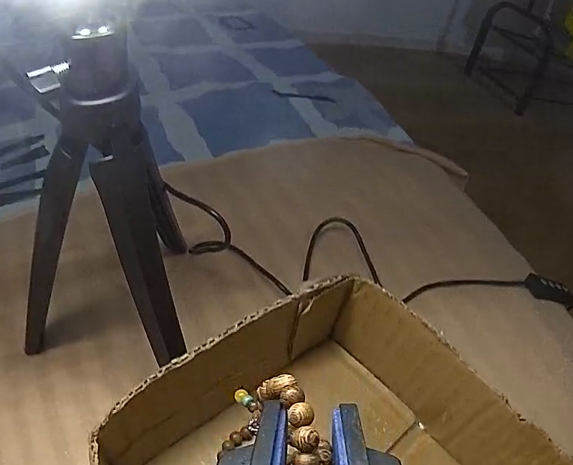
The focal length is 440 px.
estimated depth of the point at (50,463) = 19.1 centimetres
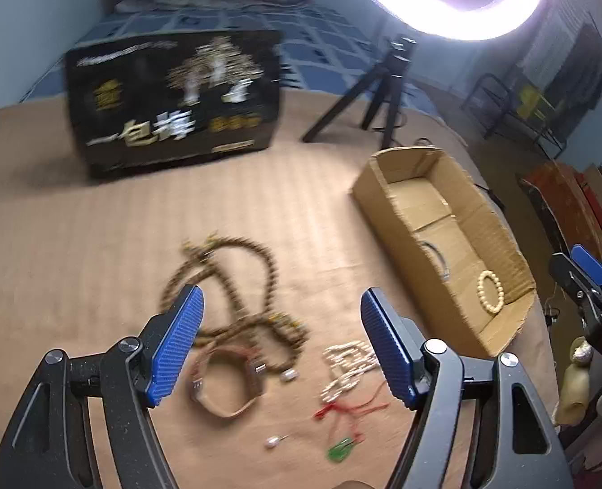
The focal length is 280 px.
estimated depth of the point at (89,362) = 6.2 centimetres
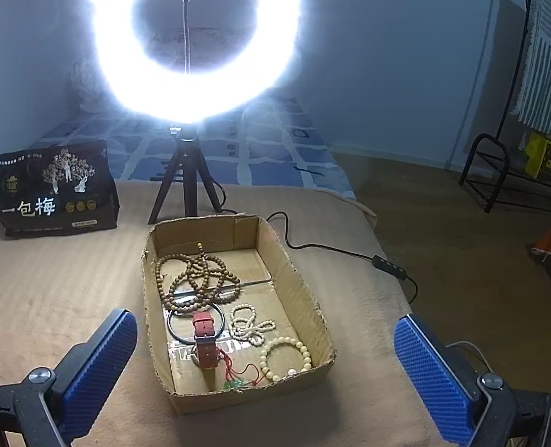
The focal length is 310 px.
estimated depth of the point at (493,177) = 194.0 centimetres
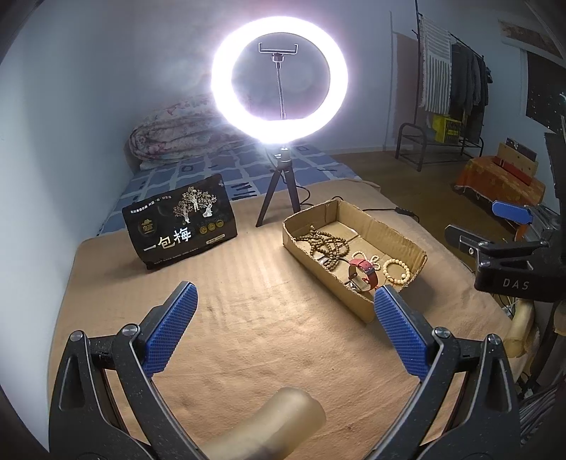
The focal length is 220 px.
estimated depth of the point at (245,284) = 39.2 centimetres
